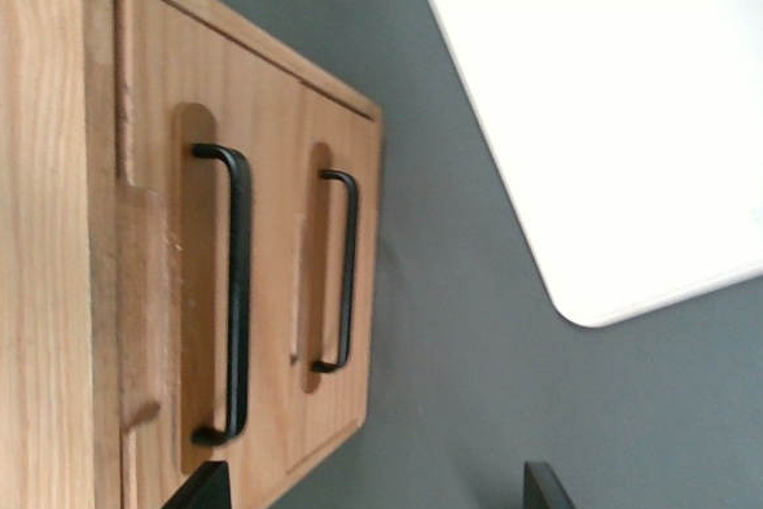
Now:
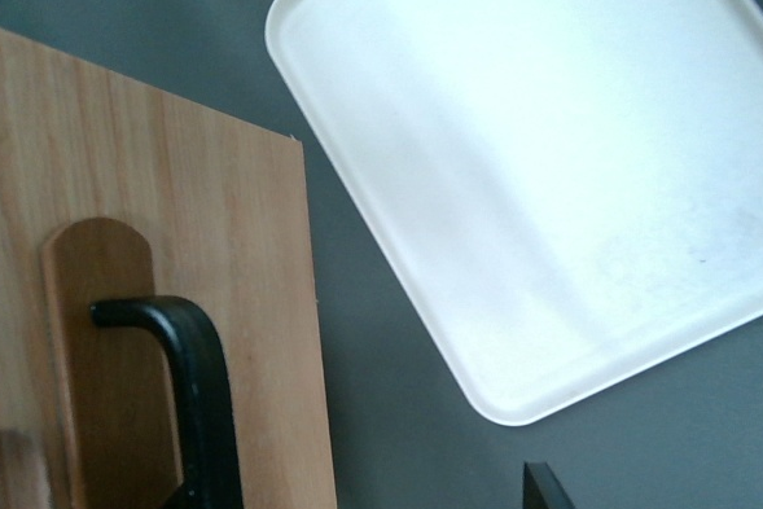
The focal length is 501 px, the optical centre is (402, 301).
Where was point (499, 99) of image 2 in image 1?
[621, 67]
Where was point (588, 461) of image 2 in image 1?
[633, 360]
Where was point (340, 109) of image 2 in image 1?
[480, 50]
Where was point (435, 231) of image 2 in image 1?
[546, 165]
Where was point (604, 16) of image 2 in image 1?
[721, 15]
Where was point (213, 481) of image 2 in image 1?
on the gripper
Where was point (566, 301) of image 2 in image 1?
[642, 235]
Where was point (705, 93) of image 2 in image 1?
out of view
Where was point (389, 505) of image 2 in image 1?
[459, 383]
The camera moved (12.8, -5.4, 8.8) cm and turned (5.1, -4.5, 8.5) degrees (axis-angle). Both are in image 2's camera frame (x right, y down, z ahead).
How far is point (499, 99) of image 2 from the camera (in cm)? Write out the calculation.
In image 1: (621, 67)
Lens distortion: small
Corrected for the turn = (621, 67) rotated by (-5.1, 4.5, -8.5) degrees = (625, 80)
Parallax in x = 625 − 499 = 126 px
Pixels from centre = 625 − 402 = 223 px
Depth = (focal length × move right − pixels from centre × move ahead) / parallax = (501 × 12.8 − 223 × 8.8) / 126 = (6412.8 − 1962.4) / 126 = 4450.4 / 126 = 35.3 cm
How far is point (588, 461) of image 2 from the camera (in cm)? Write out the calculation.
In image 1: (633, 360)
Lens distortion: small
Corrected for the turn = (633, 360) rotated by (-5.1, 4.5, -8.5) degrees = (696, 369)
Parallax in x = 696 − 588 = 108 px
Pixels from centre = 696 − 402 = 294 px
Depth = (focal length × move right − pixels from centre × move ahead) / parallax = (501 × 12.8 − 294 × 8.8) / 108 = (6412.8 − 2587.2) / 108 = 3825.6 / 108 = 35.4 cm
